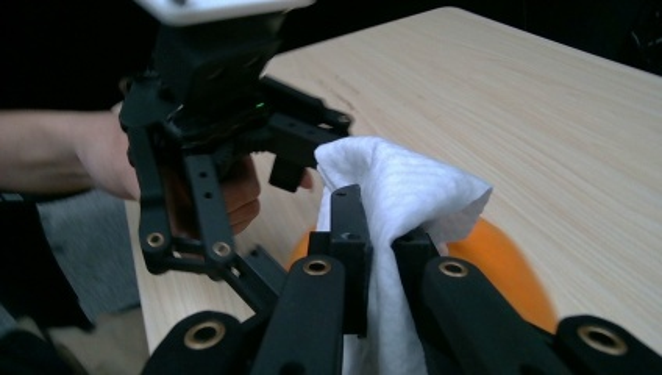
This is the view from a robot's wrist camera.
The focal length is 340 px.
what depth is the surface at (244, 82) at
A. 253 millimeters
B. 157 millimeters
B
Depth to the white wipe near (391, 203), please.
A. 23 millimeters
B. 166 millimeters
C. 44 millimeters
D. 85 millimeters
D
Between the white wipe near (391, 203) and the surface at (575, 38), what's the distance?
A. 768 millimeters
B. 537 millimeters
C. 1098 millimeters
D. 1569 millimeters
D
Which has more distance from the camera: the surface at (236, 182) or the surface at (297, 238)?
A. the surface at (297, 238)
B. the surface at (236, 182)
A
